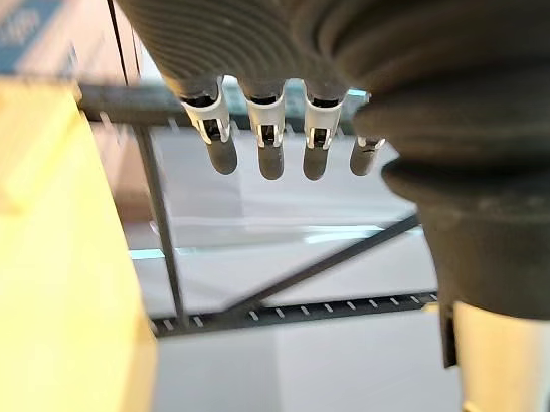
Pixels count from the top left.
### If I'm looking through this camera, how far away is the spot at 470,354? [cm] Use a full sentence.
Relative to the camera, the spot at 470,354 sits at a depth of 6.2 centimetres.

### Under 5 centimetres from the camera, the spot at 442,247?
No.

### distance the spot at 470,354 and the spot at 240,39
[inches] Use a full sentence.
The distance from the spot at 470,354 to the spot at 240,39 is 3.4 inches.

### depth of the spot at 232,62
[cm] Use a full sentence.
From where the picture was taken, the spot at 232,62 is about 8.0 centimetres away.

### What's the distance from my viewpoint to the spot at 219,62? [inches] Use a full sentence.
Seen from the camera, the spot at 219,62 lies at a depth of 3.2 inches.

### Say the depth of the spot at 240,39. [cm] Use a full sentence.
The camera is separated from the spot at 240,39 by 7.2 centimetres.

